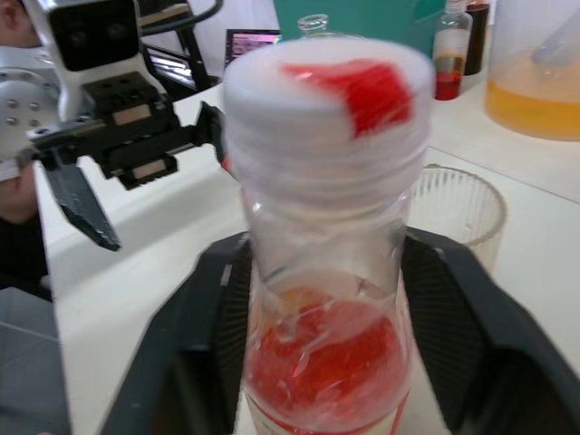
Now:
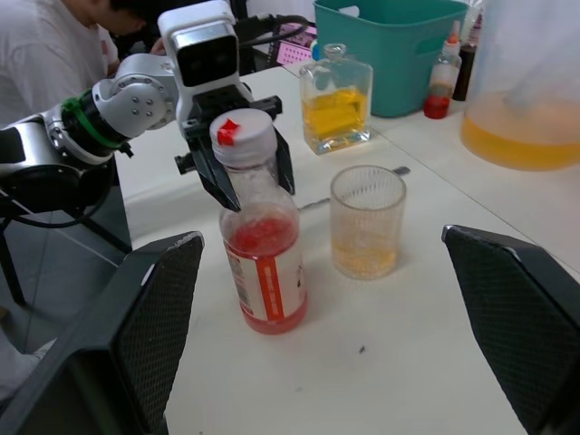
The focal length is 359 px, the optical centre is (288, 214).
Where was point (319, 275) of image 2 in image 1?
hidden
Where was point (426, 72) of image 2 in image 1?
[428, 41]
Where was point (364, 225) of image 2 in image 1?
hidden
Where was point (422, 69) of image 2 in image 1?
[423, 38]
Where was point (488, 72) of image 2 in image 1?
[525, 17]
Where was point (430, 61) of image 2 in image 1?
[432, 26]
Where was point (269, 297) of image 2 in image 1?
out of view
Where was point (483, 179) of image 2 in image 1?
[542, 162]
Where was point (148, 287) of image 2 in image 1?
on the gripper
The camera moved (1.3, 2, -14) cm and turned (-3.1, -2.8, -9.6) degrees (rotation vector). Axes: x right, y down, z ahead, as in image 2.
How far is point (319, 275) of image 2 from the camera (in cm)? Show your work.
In image 1: hidden, so can't triangulate
Estimated depth: about 37.1 cm
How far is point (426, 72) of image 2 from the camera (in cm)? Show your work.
In image 1: (428, 41)
Lens distortion: small
Without the rotation = (428, 41) rotated by (3.1, 2.8, 9.6) degrees = (483, 41)
Parallax in x = 483 - 426 = 57 px
Pixels from centre = 483 - 288 = 195 px
Depth = (focal length * move right - pixels from centre * move ahead) / parallax = (359 * 1.3 - 195 * (-14)) / 57 = (466.7 - (-2730)) / 57 = 3196.7 / 57 = 56.1 cm
